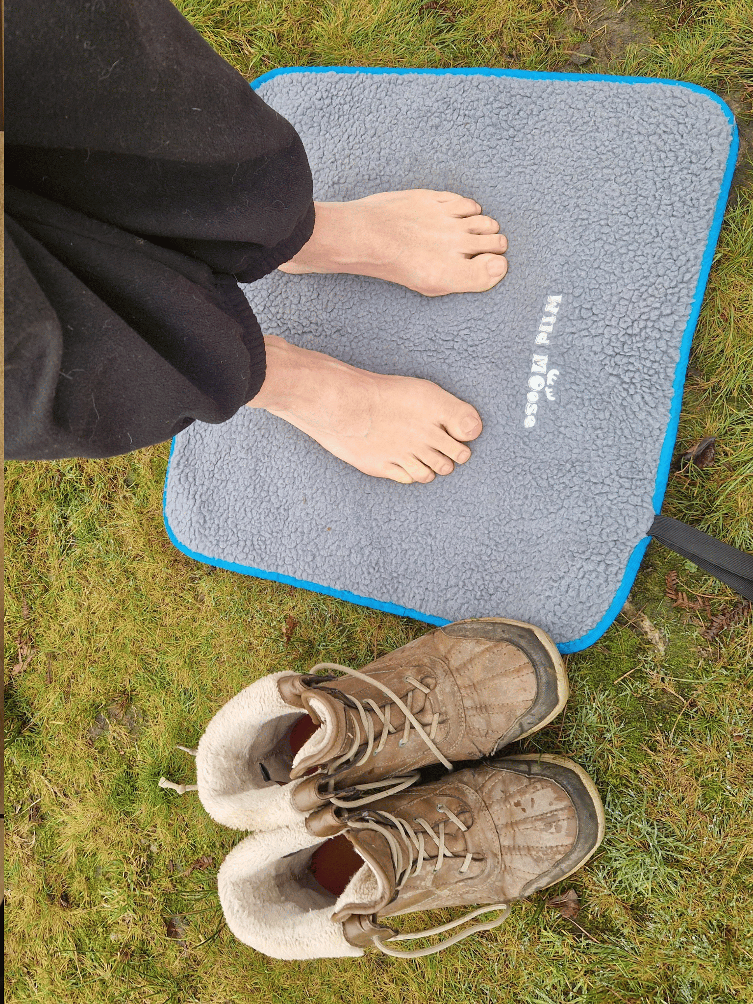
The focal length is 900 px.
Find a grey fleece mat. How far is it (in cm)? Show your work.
Pixel: (494, 350)
Edges: (362, 599), (614, 77)
Span in the image = sqrt((614 - 362)^2 + (599 - 77)^2) = 580 px
Physical span ≈ 55.0 cm
Depth = focal length * physical span / span in the image = 900 * 55.0 / 580 = 85.3 cm
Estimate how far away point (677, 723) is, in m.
0.835
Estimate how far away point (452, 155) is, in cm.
88.2
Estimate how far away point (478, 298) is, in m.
0.868
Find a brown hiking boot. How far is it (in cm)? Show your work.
Pixel: (410, 859)
Edges: (226, 913), (599, 804)
Span in the image = sqrt((599 - 226)^2 + (913 - 804)^2) = 389 px
Physical span ≈ 35.5 cm
Depth = focal length * physical span / span in the image = 900 * 35.5 / 389 = 82.1 cm
